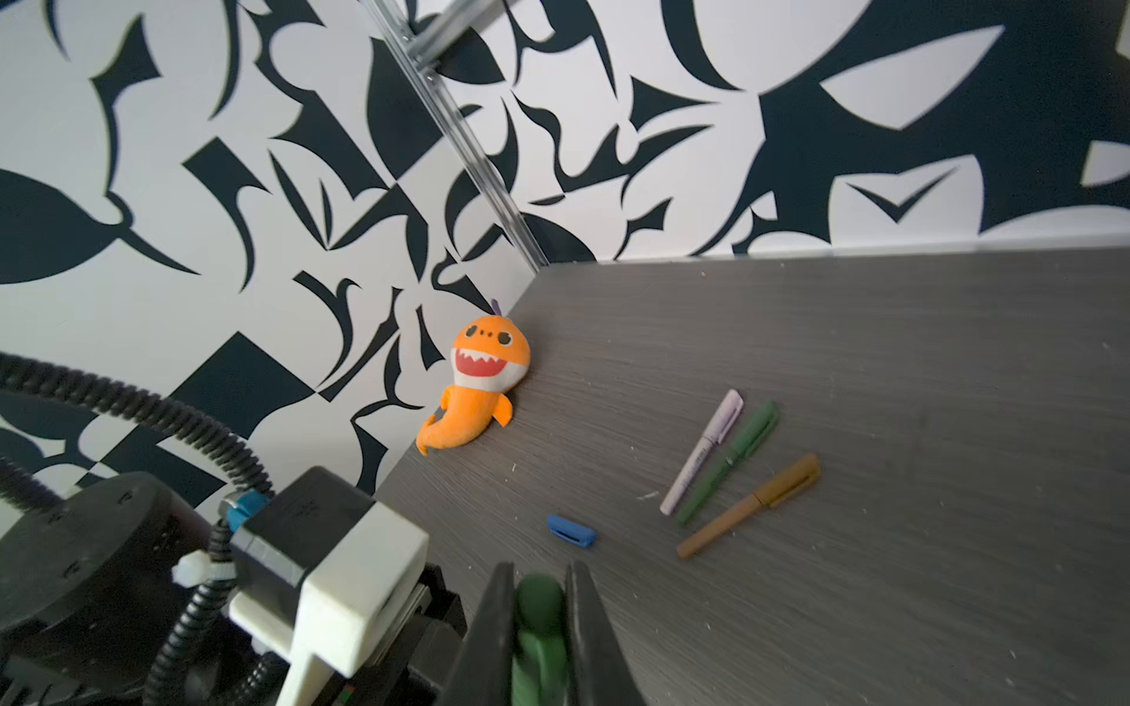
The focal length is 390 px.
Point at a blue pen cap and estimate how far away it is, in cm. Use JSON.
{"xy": [574, 533], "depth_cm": 40.3}
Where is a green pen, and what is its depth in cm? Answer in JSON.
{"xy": [763, 420], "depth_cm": 37.3}
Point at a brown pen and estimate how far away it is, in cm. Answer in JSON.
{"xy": [790, 481], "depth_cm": 32.8}
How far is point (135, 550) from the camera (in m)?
0.140
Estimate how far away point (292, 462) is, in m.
0.633
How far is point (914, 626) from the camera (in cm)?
25.0
